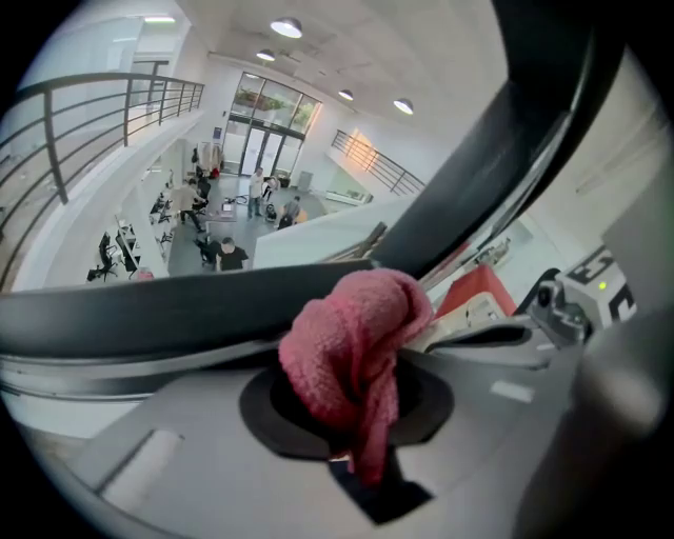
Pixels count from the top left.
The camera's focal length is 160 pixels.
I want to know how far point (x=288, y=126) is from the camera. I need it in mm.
It's roughly 5483 mm from the lens.
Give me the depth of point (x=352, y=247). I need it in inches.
Roughly 122.7 in from the viewpoint.
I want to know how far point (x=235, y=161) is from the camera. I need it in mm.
It's about 5509 mm away.
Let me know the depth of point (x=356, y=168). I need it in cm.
Close to 576.5 cm.
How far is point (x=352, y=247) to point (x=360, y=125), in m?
Around 6.056 m.
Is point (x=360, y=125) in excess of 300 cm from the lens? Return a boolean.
True
